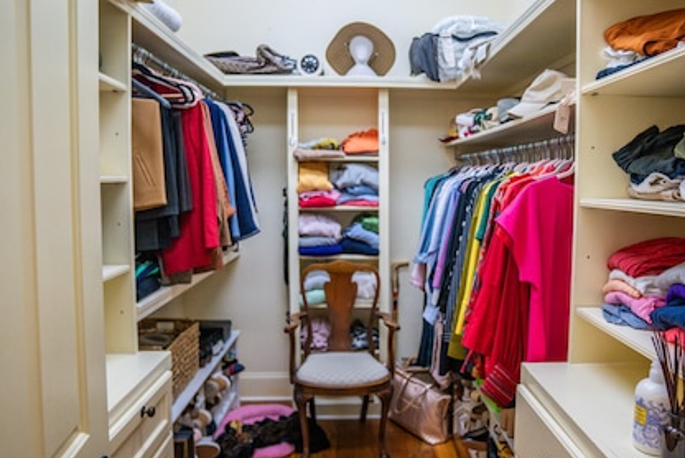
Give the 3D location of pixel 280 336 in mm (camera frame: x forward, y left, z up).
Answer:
(3066, 377, -691)

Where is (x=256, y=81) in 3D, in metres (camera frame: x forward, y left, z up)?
(2.58, 0.46, 0.83)

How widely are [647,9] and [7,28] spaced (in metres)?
1.43

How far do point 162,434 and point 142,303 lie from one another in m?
0.43

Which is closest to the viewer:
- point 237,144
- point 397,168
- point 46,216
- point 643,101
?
point 46,216

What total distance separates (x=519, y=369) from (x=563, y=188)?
0.62 metres

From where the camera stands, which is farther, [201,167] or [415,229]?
[415,229]

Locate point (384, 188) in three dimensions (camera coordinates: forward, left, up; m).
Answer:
(2.66, -0.26, 0.24)

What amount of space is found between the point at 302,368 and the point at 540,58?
6.31 feet

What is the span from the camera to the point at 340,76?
103 inches

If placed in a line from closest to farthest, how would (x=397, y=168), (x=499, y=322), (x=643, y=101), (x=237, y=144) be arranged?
(x=643, y=101) → (x=499, y=322) → (x=237, y=144) → (x=397, y=168)

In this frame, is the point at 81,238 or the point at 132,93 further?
the point at 132,93

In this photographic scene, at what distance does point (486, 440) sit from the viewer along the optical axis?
7.24 ft

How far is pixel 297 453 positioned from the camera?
2.50 m

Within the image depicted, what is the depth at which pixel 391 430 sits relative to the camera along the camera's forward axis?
8.83 ft

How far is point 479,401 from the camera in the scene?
7.26ft

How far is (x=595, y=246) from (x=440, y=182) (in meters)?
1.36

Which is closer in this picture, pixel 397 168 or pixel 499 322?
pixel 499 322

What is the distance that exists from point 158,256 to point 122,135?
474 mm

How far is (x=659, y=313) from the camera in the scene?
958 mm

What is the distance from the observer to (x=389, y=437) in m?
2.63

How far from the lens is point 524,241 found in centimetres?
134

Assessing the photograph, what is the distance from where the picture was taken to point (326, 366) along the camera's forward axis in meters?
2.49
